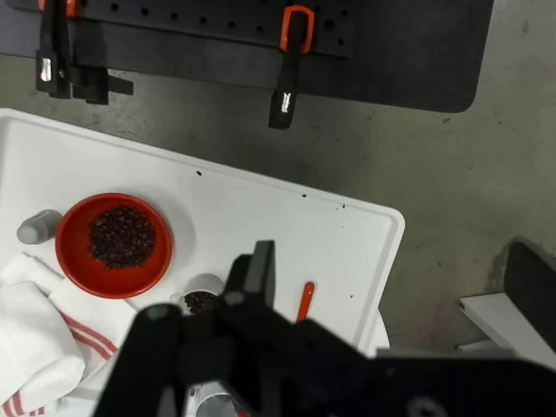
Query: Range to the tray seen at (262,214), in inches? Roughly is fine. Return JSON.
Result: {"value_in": 28}
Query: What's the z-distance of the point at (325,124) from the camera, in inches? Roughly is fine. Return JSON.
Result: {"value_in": 58}
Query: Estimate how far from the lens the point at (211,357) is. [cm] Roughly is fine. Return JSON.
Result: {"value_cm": 11}
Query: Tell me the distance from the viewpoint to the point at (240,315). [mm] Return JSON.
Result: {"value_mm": 110}
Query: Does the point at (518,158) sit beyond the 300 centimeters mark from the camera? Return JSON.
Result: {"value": false}
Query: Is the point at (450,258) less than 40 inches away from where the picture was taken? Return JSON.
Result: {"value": false}
